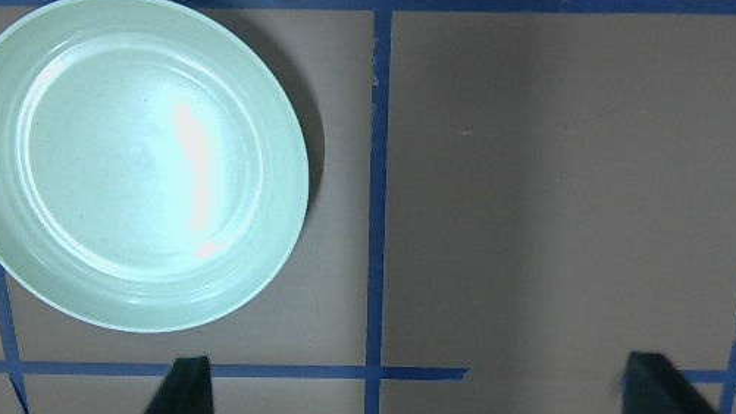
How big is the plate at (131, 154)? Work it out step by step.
Real size: about 19.5 cm
Edges: (2, 34), (259, 290)
Size in the image = sqrt((259 - 2)^2 + (290 - 34)^2) = 363 px
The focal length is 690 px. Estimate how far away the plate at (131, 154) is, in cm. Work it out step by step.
Distance = focal length * real size / size in the image = 690 * 19.5 / 363 = 37.1 cm
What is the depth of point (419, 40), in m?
0.383
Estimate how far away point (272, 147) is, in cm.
39.0
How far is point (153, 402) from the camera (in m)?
0.124
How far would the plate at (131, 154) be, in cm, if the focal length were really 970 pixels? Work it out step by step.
Distance = focal length * real size / size in the image = 970 * 19.5 / 363 = 52.1 cm
